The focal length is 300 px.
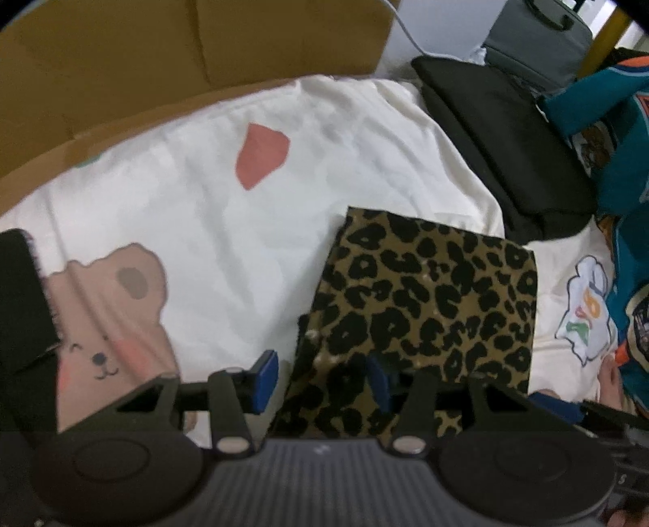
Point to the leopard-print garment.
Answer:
(429, 292)

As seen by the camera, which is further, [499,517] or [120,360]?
[120,360]

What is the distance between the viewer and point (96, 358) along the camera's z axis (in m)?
0.199

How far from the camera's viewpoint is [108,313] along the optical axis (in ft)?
0.700

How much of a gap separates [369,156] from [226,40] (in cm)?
22.5

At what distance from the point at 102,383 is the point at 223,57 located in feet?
1.216

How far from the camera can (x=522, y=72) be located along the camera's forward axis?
0.497 meters

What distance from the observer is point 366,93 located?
1.033 feet

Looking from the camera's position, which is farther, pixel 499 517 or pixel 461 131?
pixel 461 131

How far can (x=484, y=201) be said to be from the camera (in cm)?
28.0

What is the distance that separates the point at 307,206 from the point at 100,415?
25.2cm

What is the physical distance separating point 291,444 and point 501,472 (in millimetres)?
47

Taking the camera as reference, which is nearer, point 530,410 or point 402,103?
point 530,410

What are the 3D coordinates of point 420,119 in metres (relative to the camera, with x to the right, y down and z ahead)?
(0.117, -0.210, 0.322)

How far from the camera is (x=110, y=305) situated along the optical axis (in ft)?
0.708

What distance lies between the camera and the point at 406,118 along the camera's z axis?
0.330 m

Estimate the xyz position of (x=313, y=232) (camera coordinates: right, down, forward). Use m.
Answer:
(-0.012, -0.051, 0.273)

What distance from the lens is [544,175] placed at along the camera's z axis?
297 mm

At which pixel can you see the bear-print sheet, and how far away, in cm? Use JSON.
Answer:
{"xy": [194, 226], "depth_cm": 25.6}
